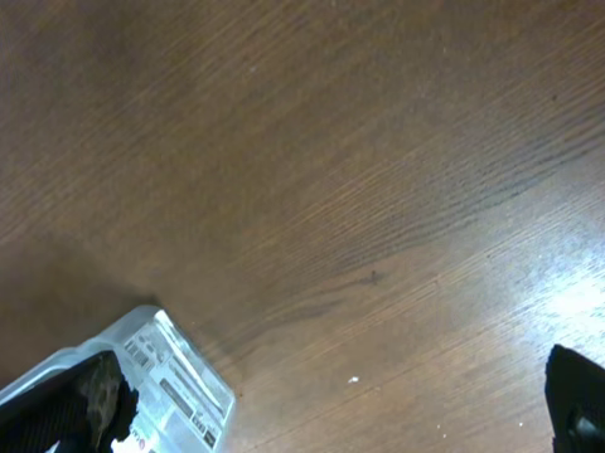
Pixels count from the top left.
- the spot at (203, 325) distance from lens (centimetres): 31.9
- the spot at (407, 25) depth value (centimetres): 25.6
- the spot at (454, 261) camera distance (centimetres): 28.5
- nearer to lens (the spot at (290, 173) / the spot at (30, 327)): spot at (290, 173)
